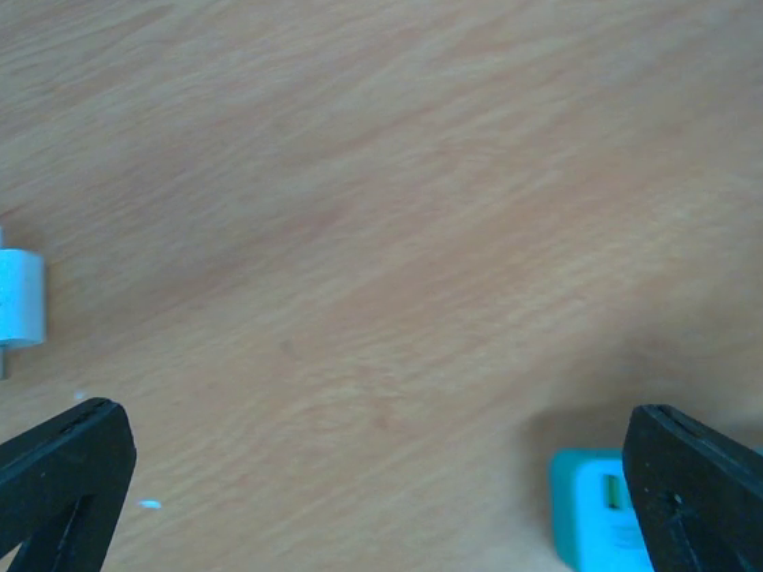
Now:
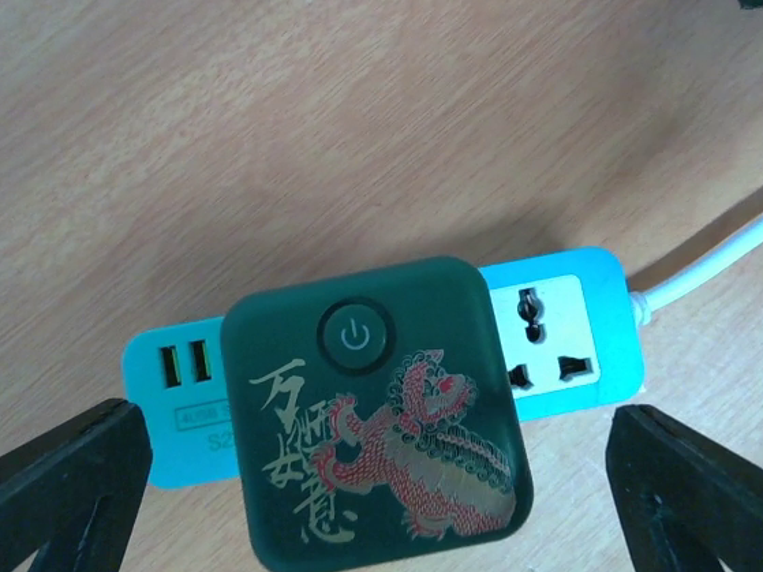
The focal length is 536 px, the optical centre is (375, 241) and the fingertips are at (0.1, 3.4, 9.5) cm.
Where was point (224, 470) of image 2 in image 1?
out of view
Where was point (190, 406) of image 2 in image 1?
[625, 527]
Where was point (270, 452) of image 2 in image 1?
out of view
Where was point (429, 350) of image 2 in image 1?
out of view
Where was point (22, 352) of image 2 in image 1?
[439, 448]
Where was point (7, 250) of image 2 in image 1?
[435, 363]
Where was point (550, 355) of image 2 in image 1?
out of view
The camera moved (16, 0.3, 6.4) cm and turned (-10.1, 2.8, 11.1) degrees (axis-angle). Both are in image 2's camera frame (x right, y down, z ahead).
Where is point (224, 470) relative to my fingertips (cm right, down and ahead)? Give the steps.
Match in image 1: out of view, so can't triangulate
Estimated depth ≈ 16.0 cm
Right of the camera = (x - centre x) · depth / focal length = (224 - 375) · 16.0 / 536 = -4.5 cm
Down from the camera = (y - centre y) · depth / focal length = (470 - 241) · 16.0 / 536 = 6.8 cm
From the fingertips = (right, down, depth) - fingertips = (-4.5, 6.8, 16.0) - (0.1, 3.4, 9.5) = (-4.6, 3.4, 6.5) cm
Between the fingers? no
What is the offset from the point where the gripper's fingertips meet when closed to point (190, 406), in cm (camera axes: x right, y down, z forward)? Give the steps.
Match in image 1: (625, 527)
Lens distortion: small
Corrected for the turn = (625, 527) rotated by (10.1, -2.8, -11.1) degrees = (616, 366)
Parallax in x = 616 - 190 = 426 px
Pixels from centre = 616 - 375 = 241 px
Depth = (focal length · move right - pixels from centre · move ahead) / parallax = (536 · 16 - 241 · 6.4) / 426 = (8576 - 1542.4) / 426 = 7033.6 / 426 = 16.5 cm
Right of the camera = (x - centre x) · depth / focal length = (190 - 375) · 16.5 / 536 = -5.7 cm
Down from the camera = (y - centre y) · depth / focal length = (406 - 241) · 16.5 / 536 = 5.1 cm
From the fingertips = (right, down, depth) - fingertips = (-5.7, 5.1, 16.5) - (0.1, 3.4, 9.5) = (-5.8, 1.7, 7.0) cm
Between the fingers? no
